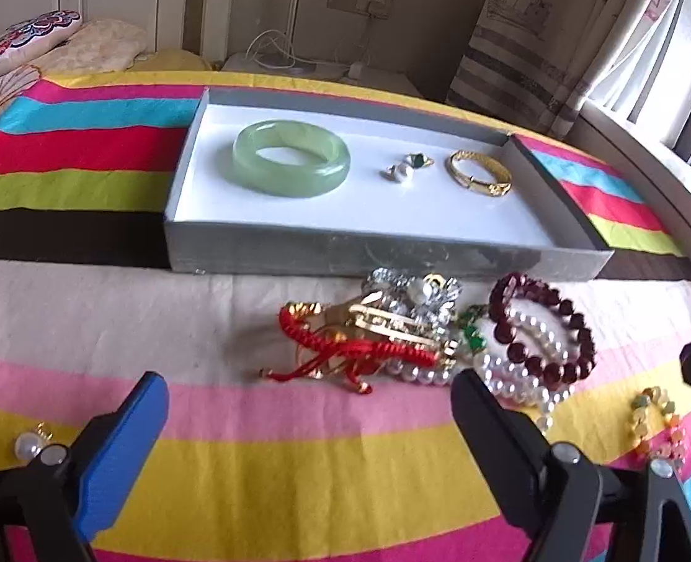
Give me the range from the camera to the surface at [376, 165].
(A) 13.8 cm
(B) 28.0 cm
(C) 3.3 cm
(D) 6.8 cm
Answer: B
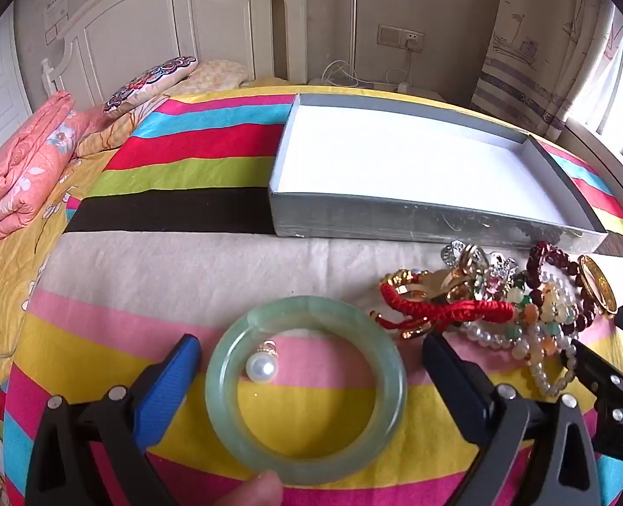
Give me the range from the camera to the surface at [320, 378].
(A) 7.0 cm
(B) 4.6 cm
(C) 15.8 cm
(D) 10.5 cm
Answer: D
